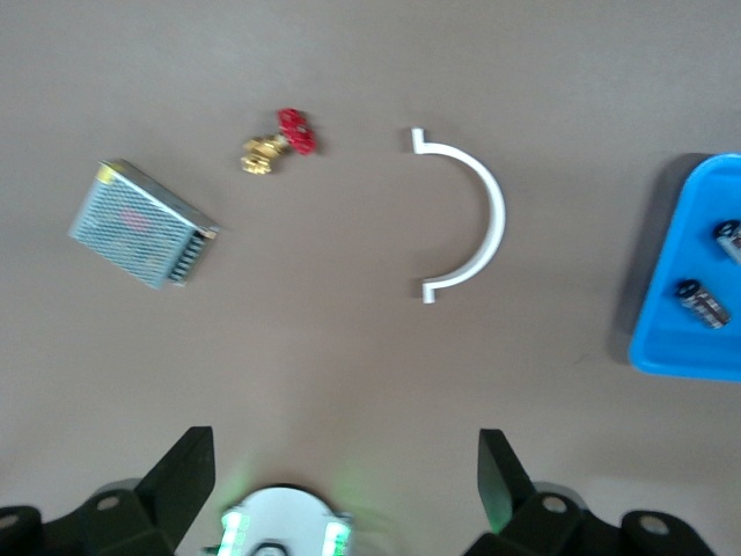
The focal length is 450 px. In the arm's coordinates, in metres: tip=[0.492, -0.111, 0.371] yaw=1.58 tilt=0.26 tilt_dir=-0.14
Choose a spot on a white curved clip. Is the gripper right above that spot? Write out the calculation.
White curved clip: pixel (494, 231)
Going straight down, the gripper lands at: (377, 225)
Gap right in the image ≈ 0.132 m
Gap up in the image ≈ -0.003 m
Image right, in the arm's axes = (cos(yaw), sin(yaw)) = (cos(1.58), sin(1.58)) = (-0.009, 1.000)
Image up, in the arm's axes = (-sin(yaw), cos(yaw)) = (-1.000, -0.009)
Move = gap right × image right + gap up × image up = 0.132 × (-0.009, 1.000) + (-0.003) × (-1.000, -0.009) = (0.002, 0.132) m
Goal = tip + move = (0.492, -0.111) + (0.002, 0.132) = (0.494, 0.021) m
Length of the move = √(0.002² + 0.132²) = 0.132 m
Lined up (within 0.02 m)? 0.132 ≥ 0.02, so no
